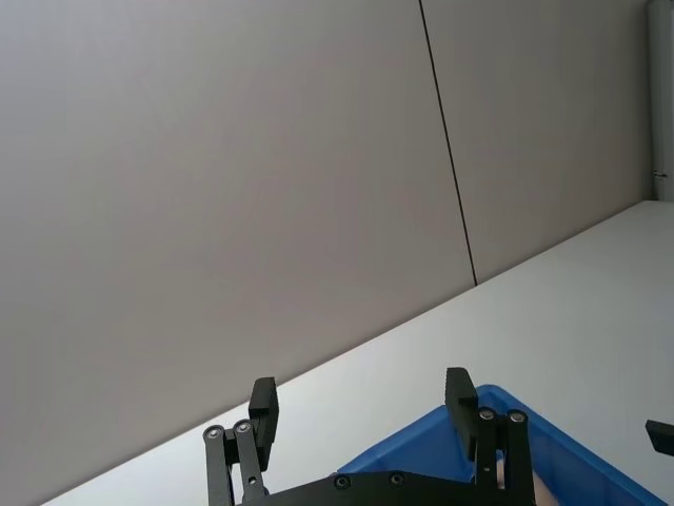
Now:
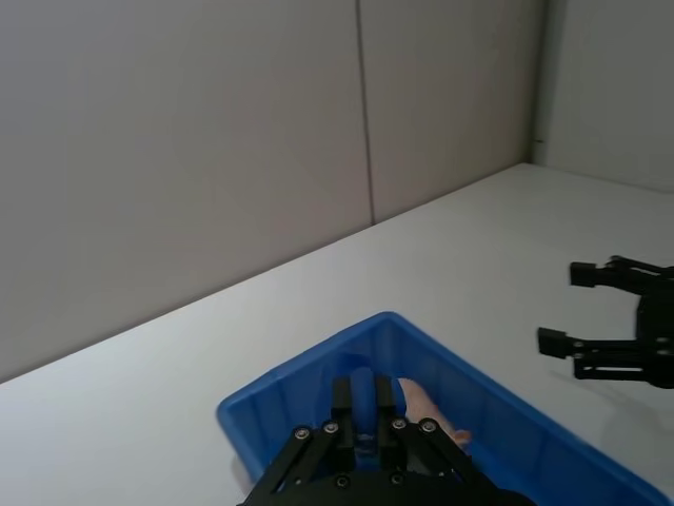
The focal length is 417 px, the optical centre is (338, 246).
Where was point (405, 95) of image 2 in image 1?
[494, 154]
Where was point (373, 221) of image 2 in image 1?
[475, 281]
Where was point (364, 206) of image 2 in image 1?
[465, 265]
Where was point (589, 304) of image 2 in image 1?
out of view
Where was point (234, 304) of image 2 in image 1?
[339, 375]
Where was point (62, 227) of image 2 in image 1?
[192, 312]
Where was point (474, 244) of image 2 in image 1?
[590, 300]
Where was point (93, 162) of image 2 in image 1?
[213, 256]
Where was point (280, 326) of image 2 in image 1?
[384, 397]
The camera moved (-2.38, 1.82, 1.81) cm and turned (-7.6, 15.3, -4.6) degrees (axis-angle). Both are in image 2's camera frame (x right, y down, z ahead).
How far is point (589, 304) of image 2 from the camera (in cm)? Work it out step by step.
Same point in image 1: out of view, so can't triangulate
Depth by eye ≈ 48.0 cm
